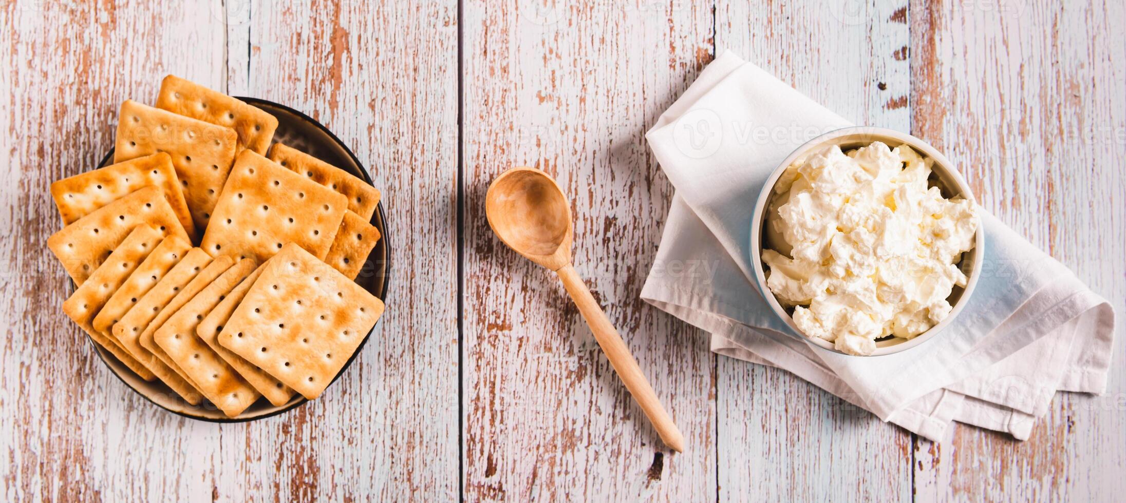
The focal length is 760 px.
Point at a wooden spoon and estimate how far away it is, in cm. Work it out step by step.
Location: (550, 249)
Opposite edges: (503, 172), (679, 451)
Size in pixels = √((679 − 503)² + (451 − 172)²) = 330 px
Physical size ≈ 18.8 cm
Distance from the camera = focal length × physical size ÷ size in pixels = 760 × 18.8 ÷ 330 = 43.3 cm
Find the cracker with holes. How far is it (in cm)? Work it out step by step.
Location: (301, 321)
Opposite edges: (225, 347), (373, 295)
Size in pixels = √((373 − 225)² + (347 − 295)²) = 157 px
Physical size ≈ 8.4 cm
Distance from the camera = focal length × physical size ÷ size in pixels = 760 × 8.4 ÷ 157 = 40.7 cm
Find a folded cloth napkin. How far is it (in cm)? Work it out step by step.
Location: (905, 386)
Opposite edges: (645, 136), (1098, 393)
Size in pixels = √((1098 − 645)² + (393 − 136)²) = 521 px
Physical size ≈ 29.4 cm
Distance from the camera = focal length × physical size ÷ size in pixels = 760 × 29.4 ÷ 521 = 42.9 cm
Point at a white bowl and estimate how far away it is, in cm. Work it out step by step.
Location: (938, 178)
Opposite edges: (767, 180), (981, 270)
Size in pixels = √((981 − 767)² + (270 − 180)²) = 232 px
Physical size ≈ 11.2 cm
Distance from the camera = focal length × physical size ÷ size in pixels = 760 × 11.2 ÷ 232 = 36.7 cm
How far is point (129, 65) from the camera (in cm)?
44.9
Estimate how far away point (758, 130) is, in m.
0.430
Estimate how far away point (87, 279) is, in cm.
40.5
